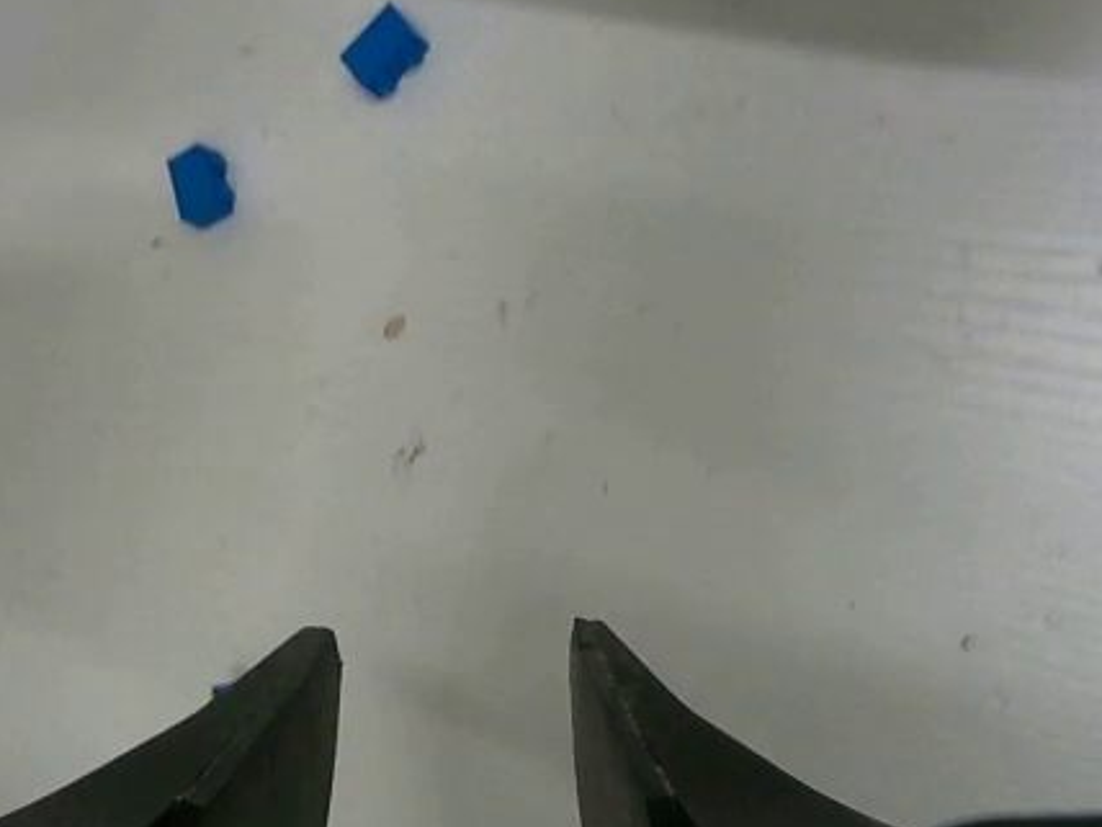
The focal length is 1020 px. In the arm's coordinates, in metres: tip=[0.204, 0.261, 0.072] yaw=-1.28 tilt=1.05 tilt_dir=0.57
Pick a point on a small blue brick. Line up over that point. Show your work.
Small blue brick: pixel (390, 45)
Going straight down, the gripper lands at: (576, 641)
Gap right in the image ≈ -0.033 m
Gap up in the image ≈ 0.121 m
Image right, in the arm's axes = (cos(yaw), sin(yaw)) = (cos(-1.28), sin(-1.28)) = (0.287, -0.958)
Image up, in the arm's axes = (-sin(yaw), cos(yaw)) = (0.958, 0.287)
Move = gap right × image right + gap up × image up = -0.033 × (0.287, -0.958) + 0.121 × (0.958, 0.287) = (0.106, 0.066) m
Goal = tip + move = (0.204, 0.261) + (0.106, 0.066) = (0.310, 0.327) m
Distance to move = √(0.106² + 0.066²) = 0.125 m
Lined up before the move (within 0.02 m)? 0.125 ≥ 0.02, so no
